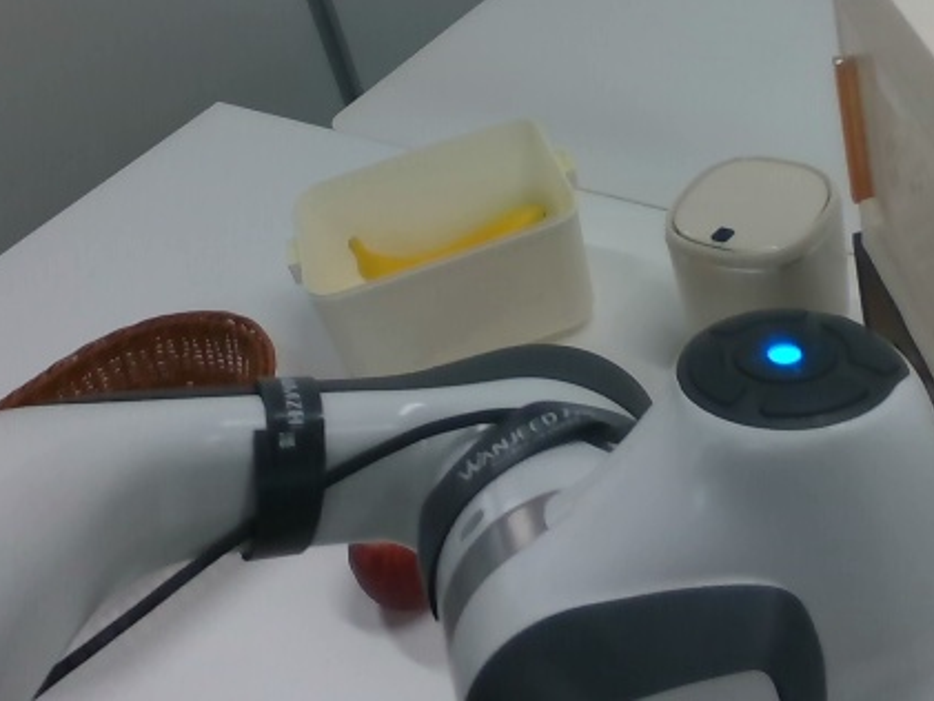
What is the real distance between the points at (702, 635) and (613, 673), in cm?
2.8
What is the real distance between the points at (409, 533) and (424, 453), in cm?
3.6
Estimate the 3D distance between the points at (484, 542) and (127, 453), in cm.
12.1
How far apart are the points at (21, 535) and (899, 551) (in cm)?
25.9
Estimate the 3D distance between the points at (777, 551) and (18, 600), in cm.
22.0
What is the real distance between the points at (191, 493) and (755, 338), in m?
0.20
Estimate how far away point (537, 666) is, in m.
0.40
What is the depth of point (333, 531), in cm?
50.0
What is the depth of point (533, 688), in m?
0.40
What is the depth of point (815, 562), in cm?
40.5
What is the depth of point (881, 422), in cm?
39.9
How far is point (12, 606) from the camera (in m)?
0.38
